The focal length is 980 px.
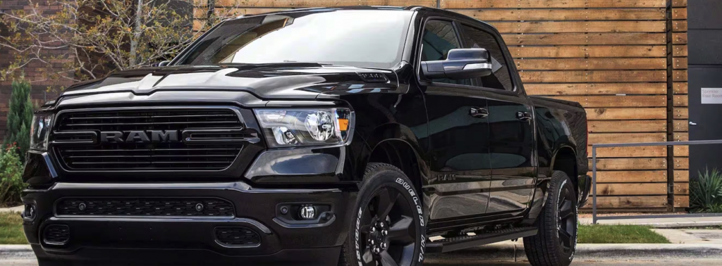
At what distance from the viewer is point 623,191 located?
13.8 metres

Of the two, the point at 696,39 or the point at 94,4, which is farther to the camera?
the point at 696,39

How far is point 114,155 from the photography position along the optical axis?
443cm

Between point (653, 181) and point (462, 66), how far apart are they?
911 centimetres

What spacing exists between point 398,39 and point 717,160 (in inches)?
476

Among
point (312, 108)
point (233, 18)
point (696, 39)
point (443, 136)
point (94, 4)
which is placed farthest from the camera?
point (696, 39)

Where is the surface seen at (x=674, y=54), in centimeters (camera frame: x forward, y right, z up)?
(1357, 435, 109)

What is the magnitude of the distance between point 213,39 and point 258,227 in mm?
2490

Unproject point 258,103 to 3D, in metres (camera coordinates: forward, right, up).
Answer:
(4.28, -0.45, 0.13)

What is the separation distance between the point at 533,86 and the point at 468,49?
8543 mm

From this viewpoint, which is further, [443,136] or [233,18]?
[233,18]

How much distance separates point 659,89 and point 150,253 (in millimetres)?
10776

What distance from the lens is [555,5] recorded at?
13.7 m

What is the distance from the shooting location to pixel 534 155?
22.4ft

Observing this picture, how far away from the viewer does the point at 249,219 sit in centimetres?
418

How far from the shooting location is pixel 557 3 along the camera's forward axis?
13711 mm

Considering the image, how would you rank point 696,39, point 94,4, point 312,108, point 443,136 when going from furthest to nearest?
point 696,39 → point 94,4 → point 443,136 → point 312,108

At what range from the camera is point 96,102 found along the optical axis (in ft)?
14.6

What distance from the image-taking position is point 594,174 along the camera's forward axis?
12.3 meters

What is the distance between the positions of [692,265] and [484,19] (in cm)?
637

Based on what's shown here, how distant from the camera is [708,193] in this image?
1398cm

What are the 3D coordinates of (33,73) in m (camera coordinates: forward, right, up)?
(15.11, -5.06, 0.92)

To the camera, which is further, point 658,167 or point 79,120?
point 658,167
